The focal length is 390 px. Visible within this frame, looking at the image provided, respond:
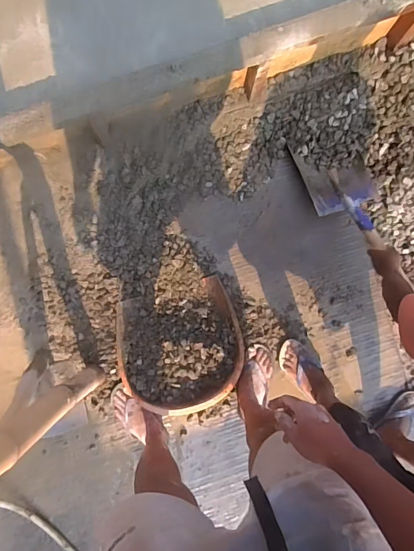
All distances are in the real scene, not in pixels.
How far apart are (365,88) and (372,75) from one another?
0.041 m

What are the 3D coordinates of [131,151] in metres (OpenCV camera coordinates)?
(-0.228, -0.374, 1.169)

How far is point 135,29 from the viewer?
1.027 meters

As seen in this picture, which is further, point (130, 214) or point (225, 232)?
point (225, 232)

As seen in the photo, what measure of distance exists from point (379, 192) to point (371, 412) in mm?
780

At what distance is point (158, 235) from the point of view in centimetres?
125.7

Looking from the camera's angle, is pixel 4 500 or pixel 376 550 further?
pixel 4 500

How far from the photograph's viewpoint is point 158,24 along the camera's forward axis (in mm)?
1037

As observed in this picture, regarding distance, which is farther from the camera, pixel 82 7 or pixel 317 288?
pixel 317 288

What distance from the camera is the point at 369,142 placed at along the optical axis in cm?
131.5

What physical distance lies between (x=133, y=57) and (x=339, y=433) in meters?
1.023

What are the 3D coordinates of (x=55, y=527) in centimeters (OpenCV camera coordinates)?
(-48.7, 81.2, 124.3)

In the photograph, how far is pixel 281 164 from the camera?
1.324m

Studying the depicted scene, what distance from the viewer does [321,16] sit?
958mm

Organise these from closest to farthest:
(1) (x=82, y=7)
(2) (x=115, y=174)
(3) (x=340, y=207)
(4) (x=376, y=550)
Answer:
(4) (x=376, y=550) < (1) (x=82, y=7) < (2) (x=115, y=174) < (3) (x=340, y=207)

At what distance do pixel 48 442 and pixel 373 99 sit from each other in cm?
152.6

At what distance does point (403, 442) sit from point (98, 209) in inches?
48.12

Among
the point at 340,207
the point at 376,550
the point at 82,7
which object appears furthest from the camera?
the point at 340,207

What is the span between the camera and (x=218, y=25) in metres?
1.041

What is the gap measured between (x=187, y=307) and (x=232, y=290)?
16.5cm

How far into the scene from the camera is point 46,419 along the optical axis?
84.1 cm

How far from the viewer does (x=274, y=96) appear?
1.223 m

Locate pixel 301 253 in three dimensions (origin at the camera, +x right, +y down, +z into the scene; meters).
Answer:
(0.333, -0.079, 1.362)
